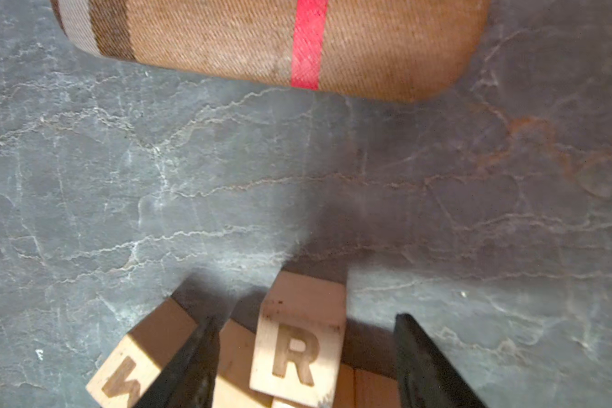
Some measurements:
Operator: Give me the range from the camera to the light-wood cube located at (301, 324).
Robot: 0.109 meters.
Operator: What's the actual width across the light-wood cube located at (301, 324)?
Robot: 0.031 meters.
